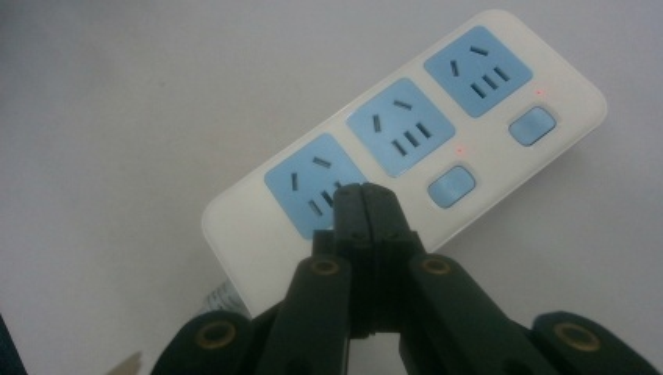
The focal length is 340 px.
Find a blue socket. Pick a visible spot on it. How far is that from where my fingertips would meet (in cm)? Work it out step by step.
Where the fingertips would meet: pixel (357, 207), depth ≈ 11.2 cm
Blue socket: pixel (313, 188), depth ≈ 13.7 cm
Forward = object depth - fingertip depth = 13.7 - 11.2 = 2.5 cm
Right of the fingertips ≈ -1.6 cm
Down from the fingertips ≈ -0.6 cm
Distance = √(forward² + right² + down²) = √(2.5² + (-1.6)² + (-0.6)²) = 3.0 cm
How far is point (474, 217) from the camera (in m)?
0.129
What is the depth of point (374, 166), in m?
0.137
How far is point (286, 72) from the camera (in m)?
0.188
